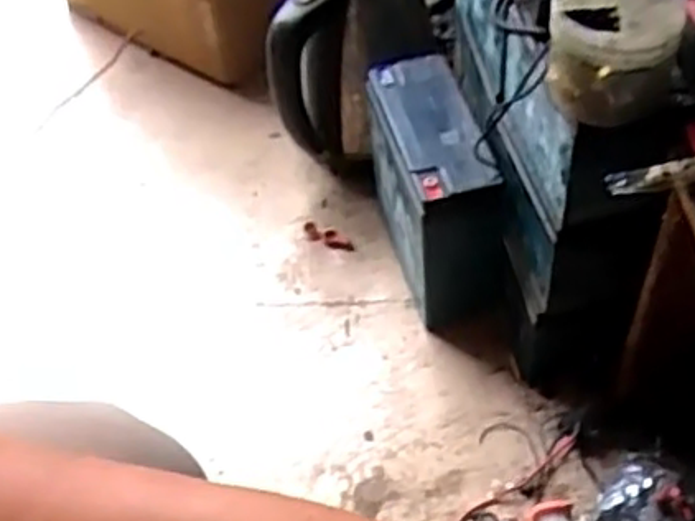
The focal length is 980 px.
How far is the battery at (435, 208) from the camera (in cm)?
89.2
